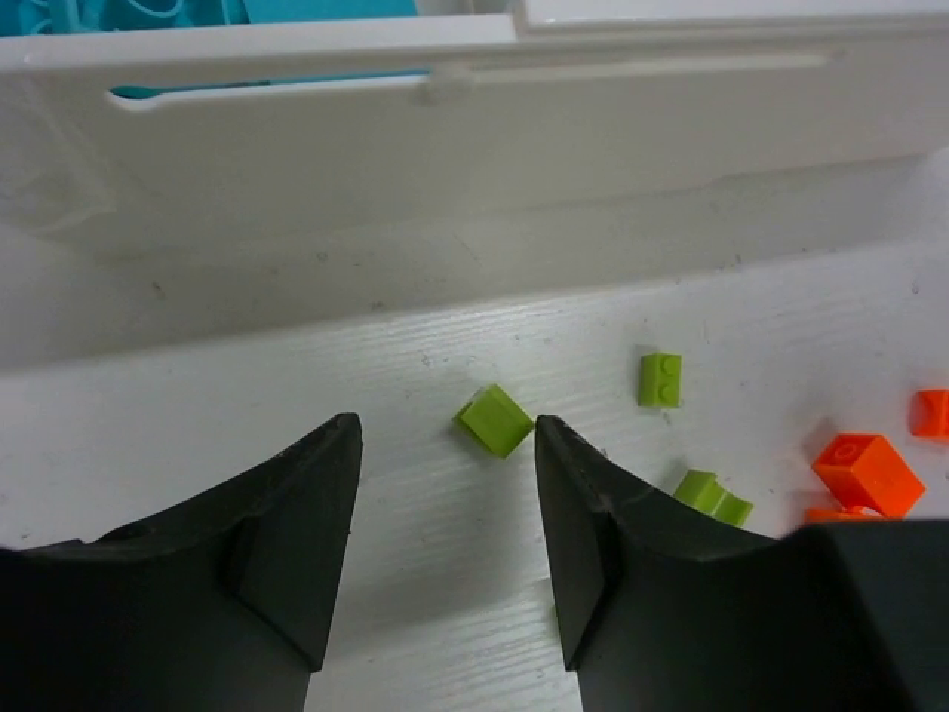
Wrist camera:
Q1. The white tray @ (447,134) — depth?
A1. 10.9 cm, roughly.

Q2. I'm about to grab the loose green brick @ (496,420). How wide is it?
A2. 1.7 cm wide.

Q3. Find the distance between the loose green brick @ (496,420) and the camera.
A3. Roughly 14.9 cm from the viewpoint.

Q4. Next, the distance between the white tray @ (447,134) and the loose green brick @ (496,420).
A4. It comes to 7.1 cm.

